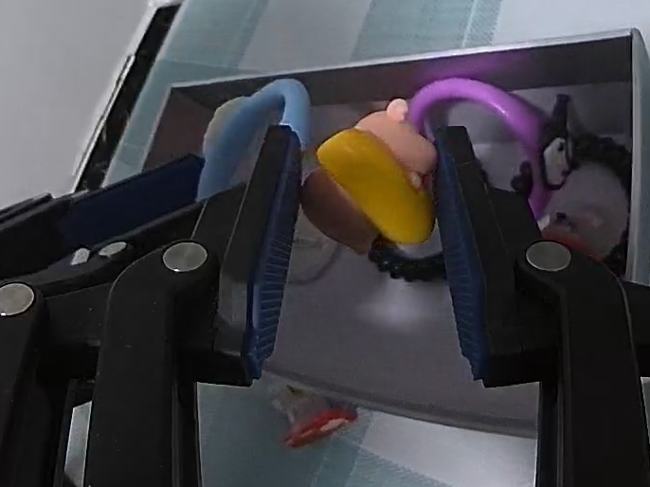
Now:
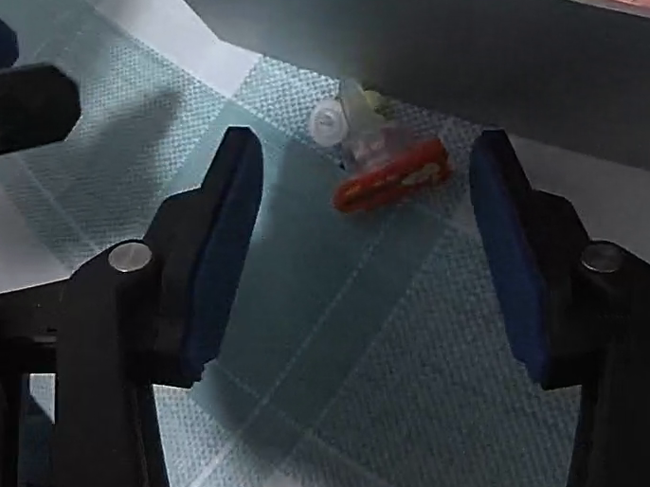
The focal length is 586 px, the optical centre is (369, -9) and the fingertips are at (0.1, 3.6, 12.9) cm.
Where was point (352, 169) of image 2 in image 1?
[290, 426]
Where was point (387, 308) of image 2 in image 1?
out of view
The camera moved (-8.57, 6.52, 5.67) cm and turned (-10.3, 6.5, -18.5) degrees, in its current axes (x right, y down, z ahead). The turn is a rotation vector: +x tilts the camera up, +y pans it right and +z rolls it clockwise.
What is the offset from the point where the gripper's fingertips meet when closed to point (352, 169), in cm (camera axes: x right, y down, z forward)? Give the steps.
In image 1: (290, 426)
Lens distortion: too large to triangulate
Estimated depth ≈ 12.5 cm
Right of the camera = (x - centre x) × depth / focal length = (352 - 369) × 12.5 / 586 = -0.4 cm
Down from the camera = (y - centre y) × depth / focal length = (169 - (-9)) × 12.5 / 586 = 3.8 cm
Offset = (right, down, depth) - fingertips = (-0.4, 3.8, 12.5) - (0.1, 3.6, 12.9) = (-0.5, 0.2, -0.4) cm
Between the fingers? yes
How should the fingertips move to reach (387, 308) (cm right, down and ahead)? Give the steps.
In image 1: out of view, so can't triangulate
Estimated depth ≈ 11.7 cm
Right of the camera ≈ 0.4 cm
Down from the camera ≈ 7.1 cm
Offset = (right, down, depth) - fingertips = (0.4, 7.1, 11.7) - (0.1, 3.6, 12.9) = (0.3, 3.5, -1.2) cm
Between the fingers? no
